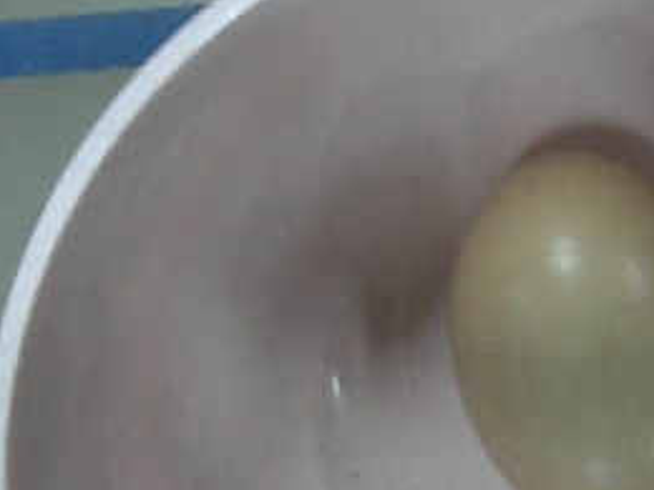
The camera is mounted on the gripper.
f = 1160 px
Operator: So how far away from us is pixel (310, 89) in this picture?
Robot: Roughly 166 millimeters.
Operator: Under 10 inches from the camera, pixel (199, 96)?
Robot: Yes.
